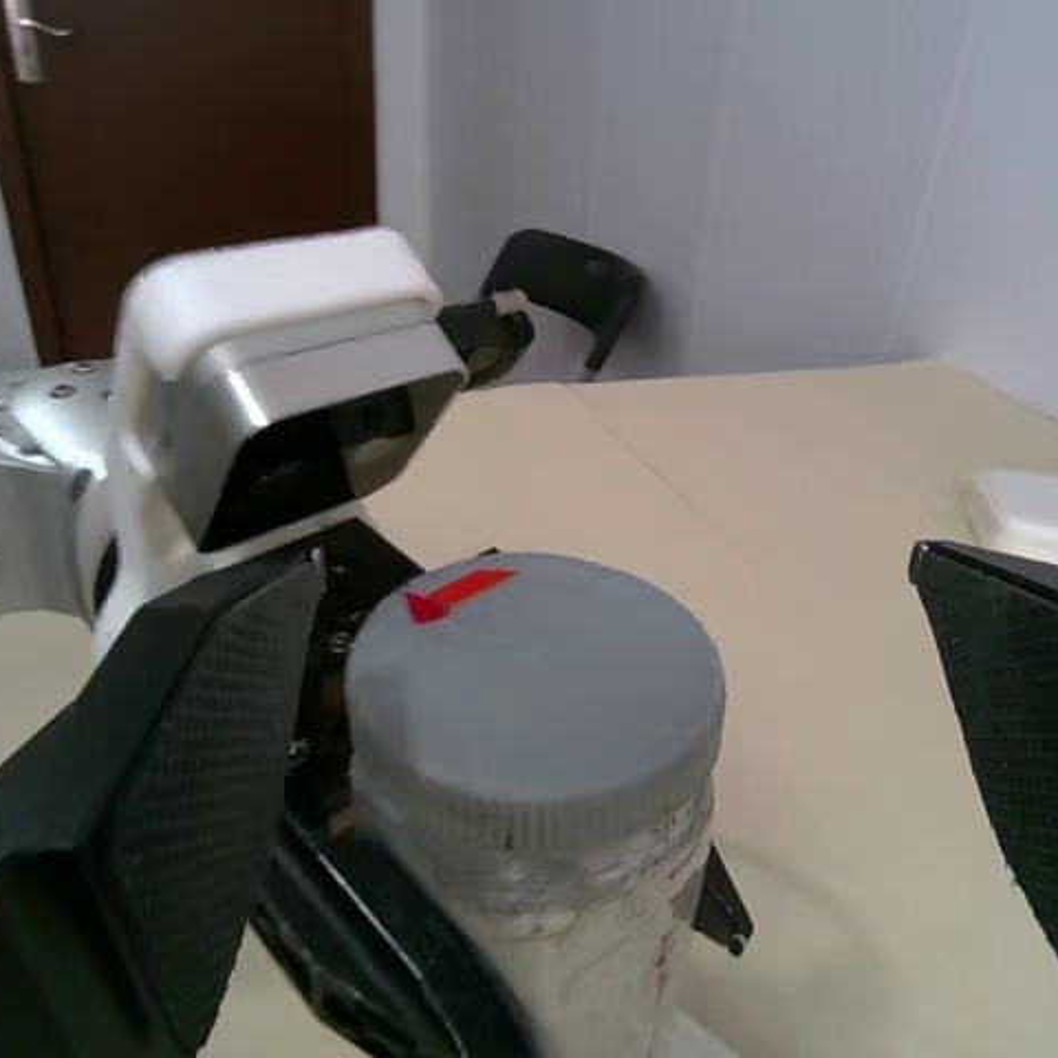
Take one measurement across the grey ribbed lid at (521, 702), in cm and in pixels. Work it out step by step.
True size: about 4.8 cm
Edges: (349, 702), (721, 702)
Size in pixels = 721 - 349 = 372 px
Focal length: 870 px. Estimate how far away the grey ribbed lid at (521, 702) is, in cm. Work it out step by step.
Depth = focal length * true size / size in pixels = 870 * 4.8 / 372 = 11.2 cm
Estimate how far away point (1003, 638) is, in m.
0.084
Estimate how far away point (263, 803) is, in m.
0.081
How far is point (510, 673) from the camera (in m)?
0.111
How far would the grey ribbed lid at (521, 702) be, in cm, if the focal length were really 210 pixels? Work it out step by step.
Depth = focal length * true size / size in pixels = 210 * 4.8 / 372 = 2.7 cm
